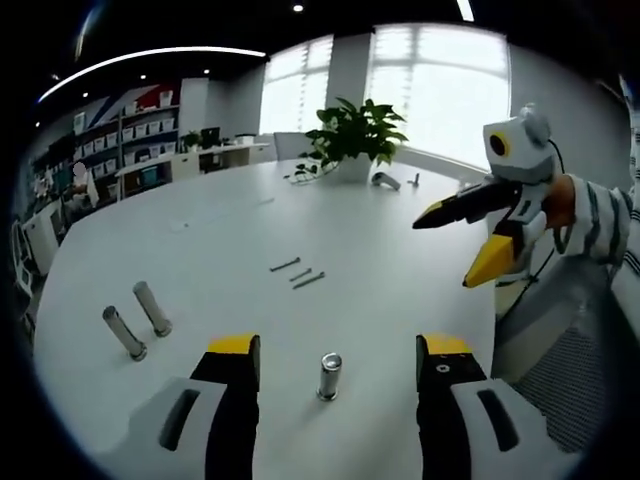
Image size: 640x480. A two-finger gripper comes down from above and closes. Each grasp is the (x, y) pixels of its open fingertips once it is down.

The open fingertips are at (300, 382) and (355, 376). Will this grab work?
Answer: Yes

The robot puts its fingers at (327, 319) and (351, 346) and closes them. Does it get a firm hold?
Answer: No

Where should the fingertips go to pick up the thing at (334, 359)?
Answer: [[306, 374], [351, 382]]

